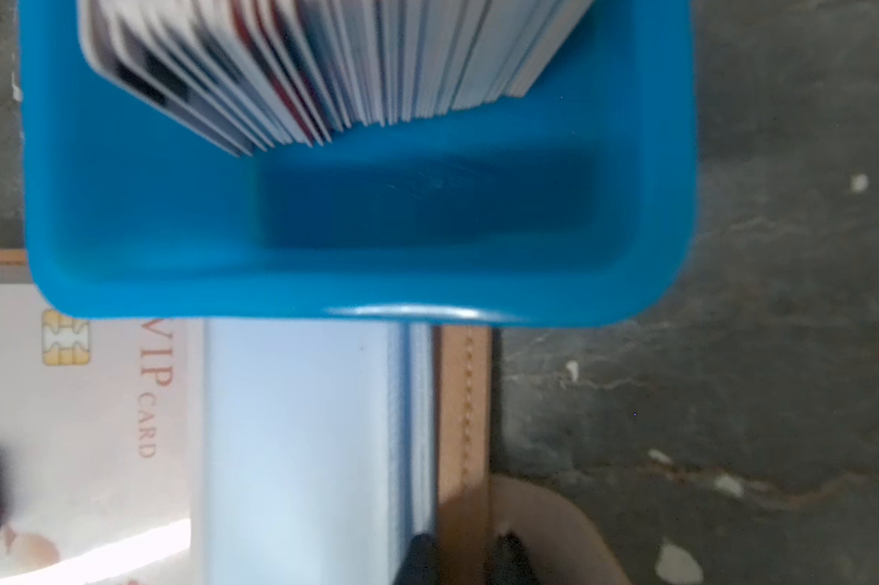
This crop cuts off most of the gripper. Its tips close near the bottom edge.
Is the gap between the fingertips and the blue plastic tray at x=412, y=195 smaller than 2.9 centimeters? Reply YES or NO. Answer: NO
